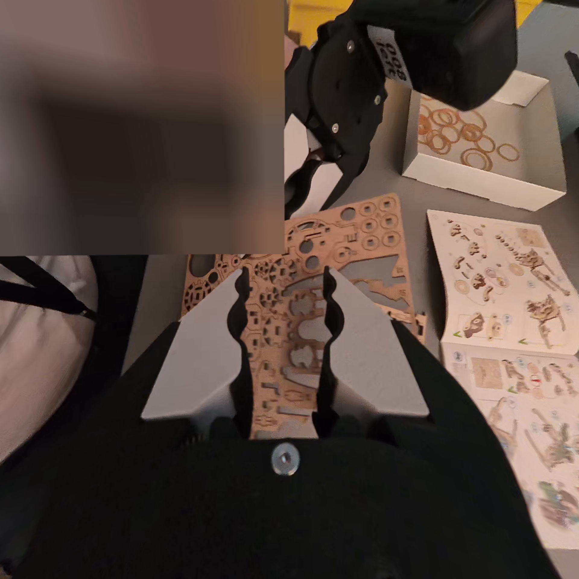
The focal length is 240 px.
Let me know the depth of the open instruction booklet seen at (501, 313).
Its depth is about 232 mm.
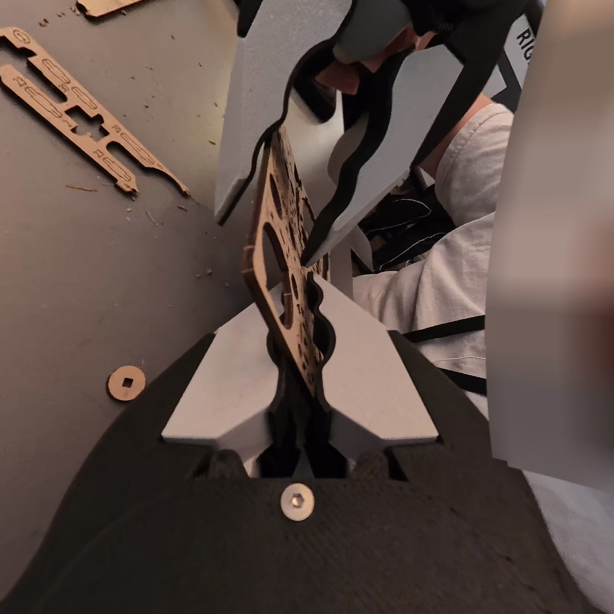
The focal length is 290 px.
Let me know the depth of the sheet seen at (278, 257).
Its depth is about 98 mm.
